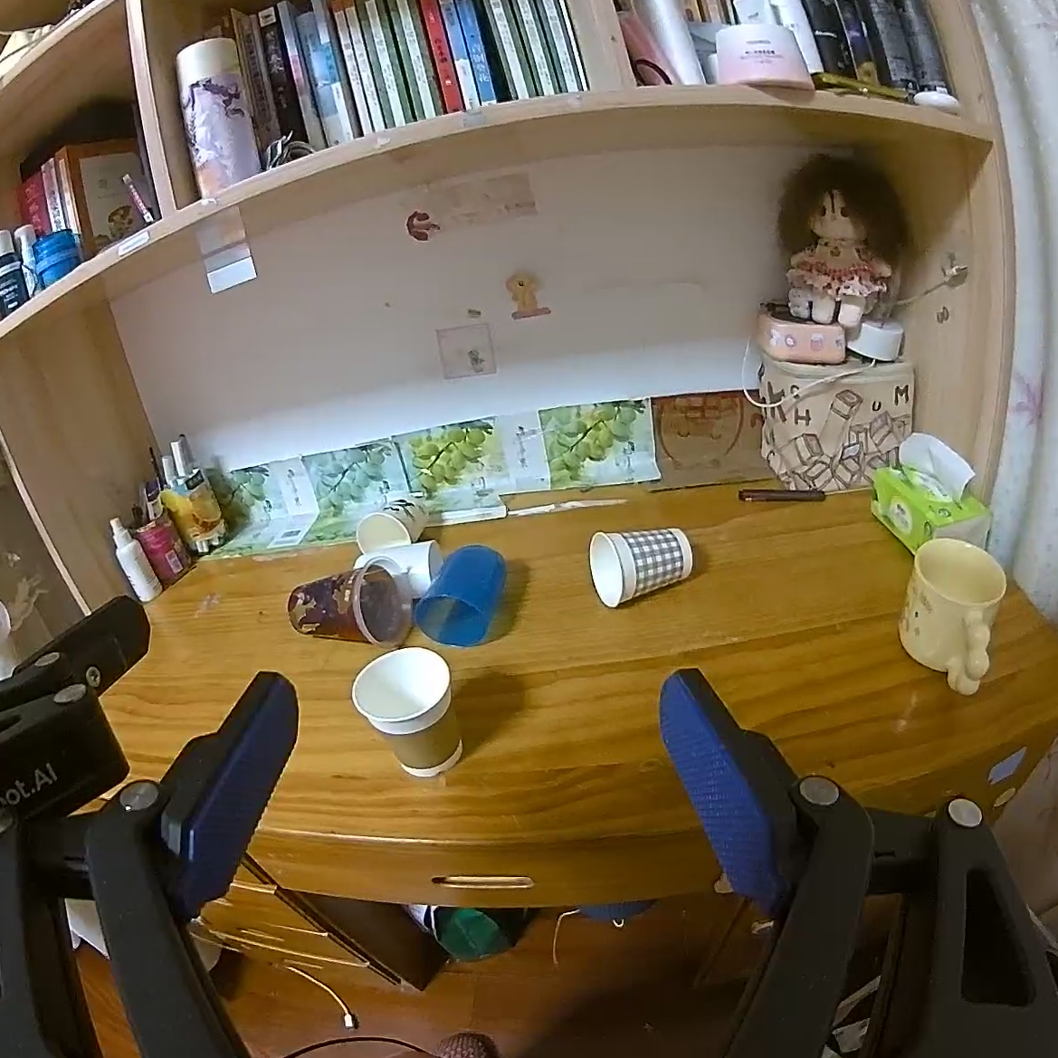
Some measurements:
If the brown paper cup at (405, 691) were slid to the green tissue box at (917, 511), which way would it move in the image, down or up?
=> up
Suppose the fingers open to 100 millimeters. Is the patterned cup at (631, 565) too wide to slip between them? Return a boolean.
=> false
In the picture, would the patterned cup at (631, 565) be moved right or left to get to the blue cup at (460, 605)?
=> left
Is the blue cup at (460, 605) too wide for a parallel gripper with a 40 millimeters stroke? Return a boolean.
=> true
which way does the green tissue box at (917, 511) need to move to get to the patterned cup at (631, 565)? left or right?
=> left
